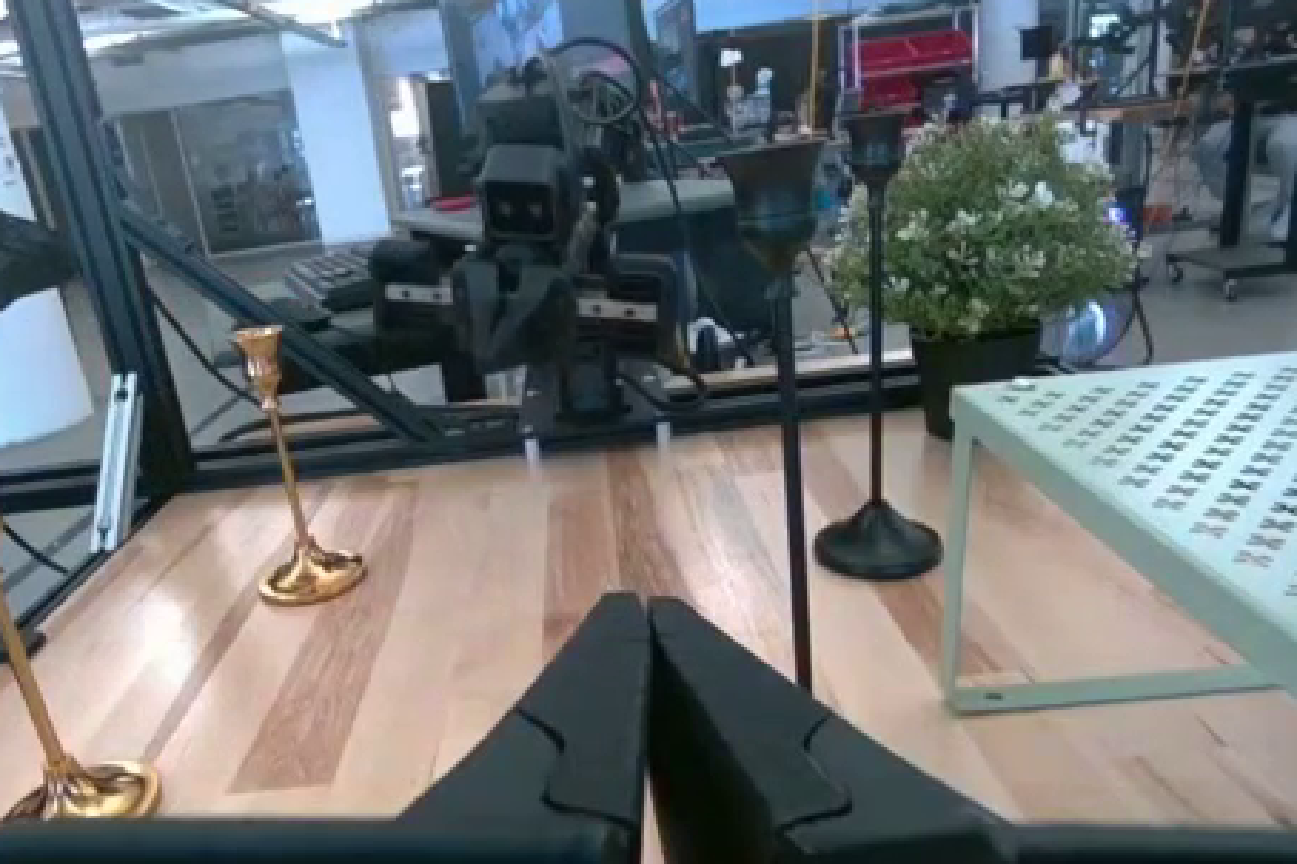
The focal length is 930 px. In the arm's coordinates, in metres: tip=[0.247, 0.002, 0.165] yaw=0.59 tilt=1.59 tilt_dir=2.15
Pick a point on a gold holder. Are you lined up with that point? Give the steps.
Gold holder: at (115, 788)
Going straight down, the gripper lands: below the picture
Gap right in the picture ≈ -0.217 m
Gap up in the picture ≈ 0.226 m
Picture right, in the arm's axes = (cos(yaw), sin(yaw)) = (cos(0.59), sin(0.59)) = (0.831, 0.556)
Picture up, in the arm's axes = (-sin(yaw), cos(yaw)) = (-0.556, 0.831)
Move = gap right × picture right + gap up × picture up = -0.217 × (0.831, 0.556) + 0.226 × (-0.556, 0.831) = (-0.306, 0.067) m
Target = tip + move = (0.247, 0.002) + (-0.306, 0.067) = (-0.059, 0.069) m
Distance to move = √((-0.306)² + 0.067²) = 0.313 m
Lined up (within 0.02 m)? 0.313 ≥ 0.02, so no
